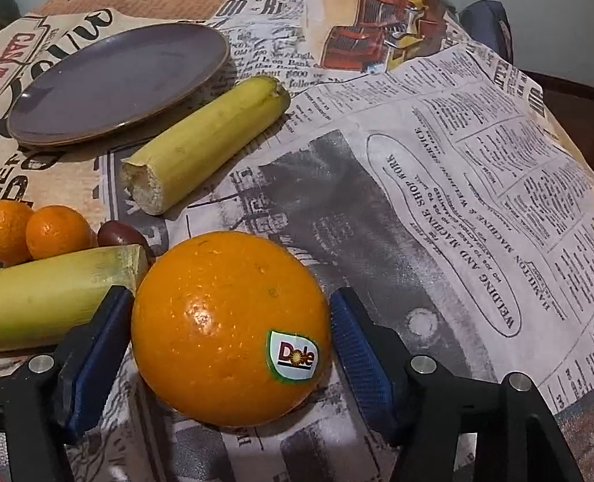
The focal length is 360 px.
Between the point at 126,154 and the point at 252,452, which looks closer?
the point at 252,452

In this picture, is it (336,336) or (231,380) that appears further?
(336,336)

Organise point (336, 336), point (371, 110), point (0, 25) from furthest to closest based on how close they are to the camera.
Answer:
point (0, 25)
point (371, 110)
point (336, 336)

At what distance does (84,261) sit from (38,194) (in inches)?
4.12

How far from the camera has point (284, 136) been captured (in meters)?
0.206

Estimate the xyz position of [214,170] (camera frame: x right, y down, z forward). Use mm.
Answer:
(-43, -37, 182)

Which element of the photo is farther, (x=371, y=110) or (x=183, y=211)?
(x=371, y=110)

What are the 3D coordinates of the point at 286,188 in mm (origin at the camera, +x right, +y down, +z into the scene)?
(-6, -27, 184)

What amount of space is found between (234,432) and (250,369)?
0.045m

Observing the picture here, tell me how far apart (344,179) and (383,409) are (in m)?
0.133

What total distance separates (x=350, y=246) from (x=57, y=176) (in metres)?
0.179

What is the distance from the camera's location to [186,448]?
0.353 feet

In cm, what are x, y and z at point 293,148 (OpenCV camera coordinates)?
(-0.1, -5.2, 20.0)

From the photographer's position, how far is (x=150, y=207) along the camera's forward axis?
0.168 m

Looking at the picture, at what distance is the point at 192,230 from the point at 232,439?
98 mm

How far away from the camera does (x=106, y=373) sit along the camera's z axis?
7.8cm

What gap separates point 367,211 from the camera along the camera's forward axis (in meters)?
0.173

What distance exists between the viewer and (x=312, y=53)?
262 millimetres

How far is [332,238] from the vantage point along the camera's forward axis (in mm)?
165

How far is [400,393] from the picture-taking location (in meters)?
0.072

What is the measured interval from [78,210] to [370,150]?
0.167m

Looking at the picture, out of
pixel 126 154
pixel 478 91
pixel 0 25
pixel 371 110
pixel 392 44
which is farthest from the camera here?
pixel 0 25

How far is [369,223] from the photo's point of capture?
0.169m
